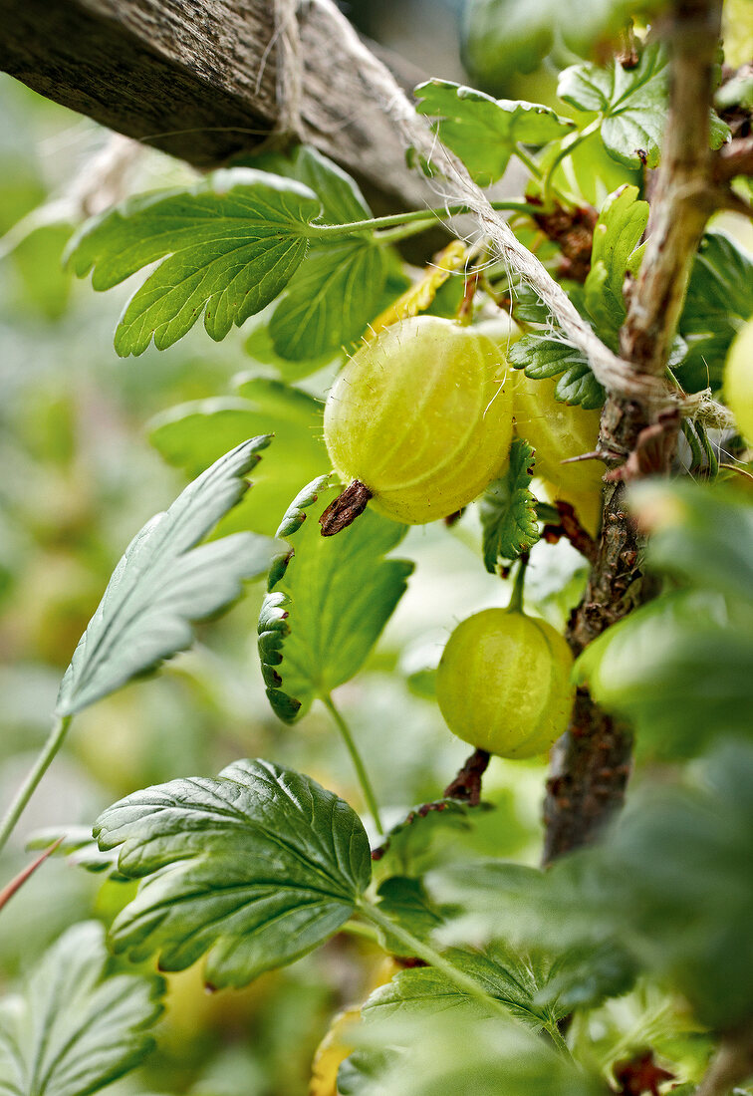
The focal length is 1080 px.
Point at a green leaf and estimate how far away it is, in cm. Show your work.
Location: (235, 870)
Edges: (125, 875), (369, 853)
Span in the image = sqrt((369 - 125)^2 + (875 - 853)^2) = 245 px
True span ≈ 2.4 cm
Distance from the camera = focal length * true span / span in the image = 1080 * 2.4 / 245 = 10.6 cm
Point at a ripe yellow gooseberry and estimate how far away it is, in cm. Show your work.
Location: (421, 416)
Edges: (381, 511), (460, 327)
Span in the image = sqrt((460 - 381)^2 + (511 - 327)^2) = 200 px
True span ≈ 2.0 cm
Distance from the camera = focal length * true span / span in the image = 1080 * 2.0 / 200 = 10.8 cm
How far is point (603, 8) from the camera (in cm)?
8.6
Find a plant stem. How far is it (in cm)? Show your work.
Location: (406, 218)
Edges: (304, 233), (536, 205)
Span in the image = sqrt((536 - 304)^2 + (233 - 205)^2) = 234 px
True span ≈ 2.5 cm
Distance from the camera = focal length * true span / span in the image = 1080 * 2.5 / 234 = 11.5 cm
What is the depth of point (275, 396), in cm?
16.0
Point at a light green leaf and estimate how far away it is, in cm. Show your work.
Location: (167, 583)
Edges: (67, 714), (269, 438)
Span in the image = sqrt((269 - 67)^2 + (714 - 438)^2) = 342 px
True span ≈ 3.1 cm
Distance from the camera = focal length * true span / span in the image = 1080 * 3.1 / 342 = 9.8 cm
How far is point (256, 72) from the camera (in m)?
0.131
